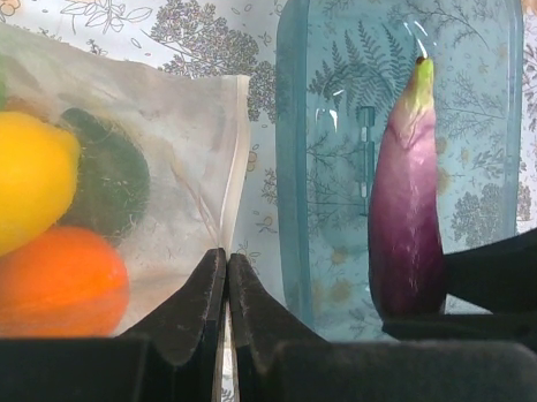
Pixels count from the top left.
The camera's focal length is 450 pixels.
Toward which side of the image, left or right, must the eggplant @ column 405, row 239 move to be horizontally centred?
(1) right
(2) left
(2) left
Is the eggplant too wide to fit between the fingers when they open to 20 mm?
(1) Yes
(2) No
(1) Yes
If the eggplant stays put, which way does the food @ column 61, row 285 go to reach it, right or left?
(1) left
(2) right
(2) right
